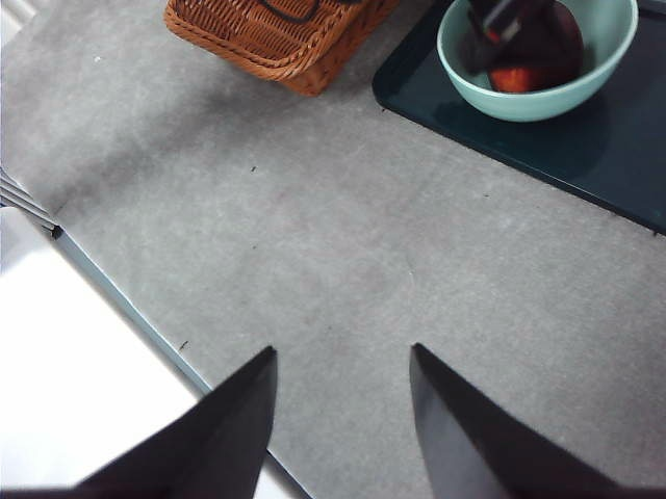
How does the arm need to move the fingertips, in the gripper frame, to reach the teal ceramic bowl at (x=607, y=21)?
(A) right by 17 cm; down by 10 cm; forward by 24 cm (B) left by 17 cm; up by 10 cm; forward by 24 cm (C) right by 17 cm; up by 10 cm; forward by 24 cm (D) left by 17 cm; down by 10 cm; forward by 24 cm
C
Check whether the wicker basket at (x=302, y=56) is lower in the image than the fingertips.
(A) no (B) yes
A
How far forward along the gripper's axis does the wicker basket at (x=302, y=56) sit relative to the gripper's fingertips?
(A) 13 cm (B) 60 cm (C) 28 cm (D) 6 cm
C
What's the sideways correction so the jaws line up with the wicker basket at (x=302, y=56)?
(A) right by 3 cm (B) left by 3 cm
B
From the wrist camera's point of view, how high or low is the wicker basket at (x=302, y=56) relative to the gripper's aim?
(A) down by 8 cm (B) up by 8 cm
B
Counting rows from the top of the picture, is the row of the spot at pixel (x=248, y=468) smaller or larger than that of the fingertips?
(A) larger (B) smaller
A
